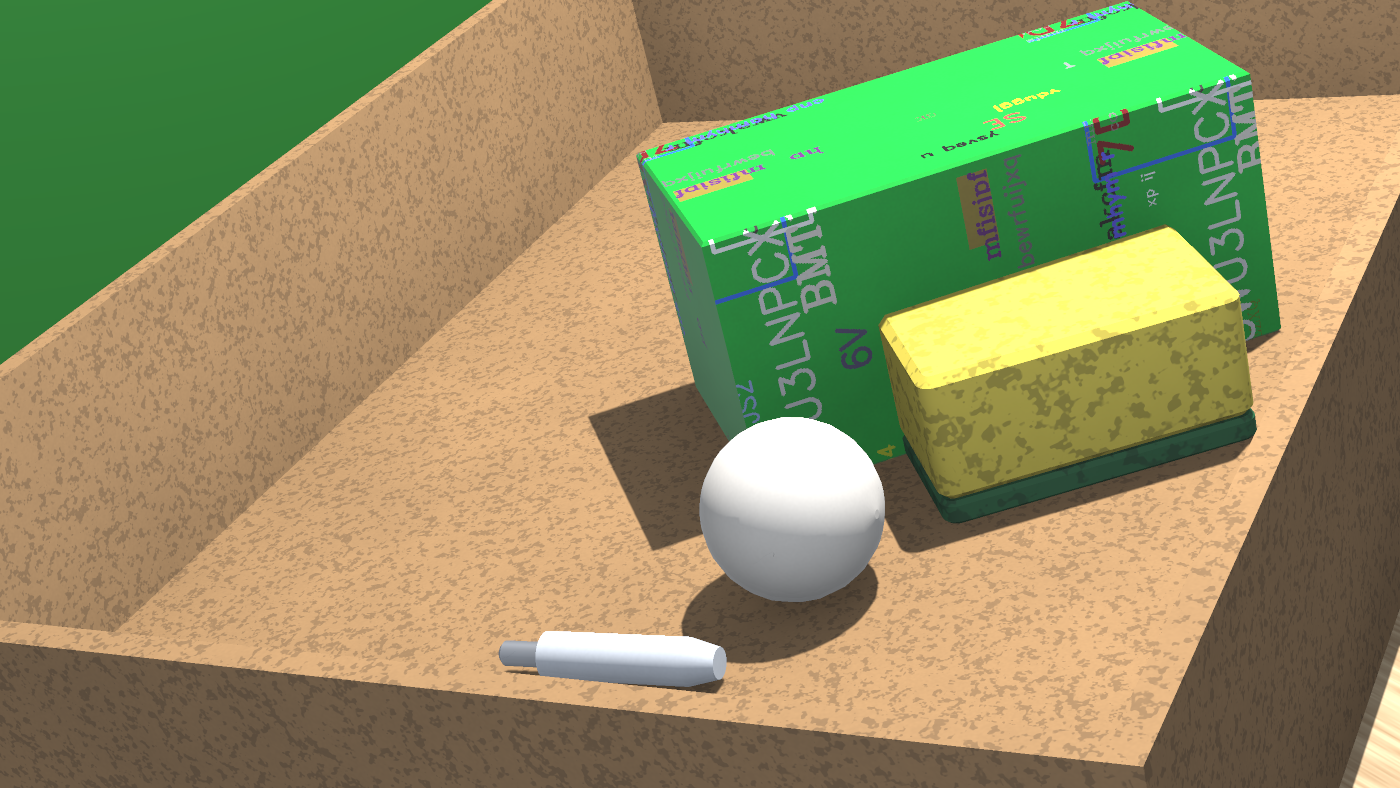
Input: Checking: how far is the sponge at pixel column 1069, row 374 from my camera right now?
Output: Approx. 19.1 inches
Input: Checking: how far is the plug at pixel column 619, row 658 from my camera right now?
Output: Approx. 18.4 inches
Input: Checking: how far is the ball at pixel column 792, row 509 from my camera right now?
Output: Approx. 18.2 inches
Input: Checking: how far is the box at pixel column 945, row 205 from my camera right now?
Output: Approx. 19.9 inches
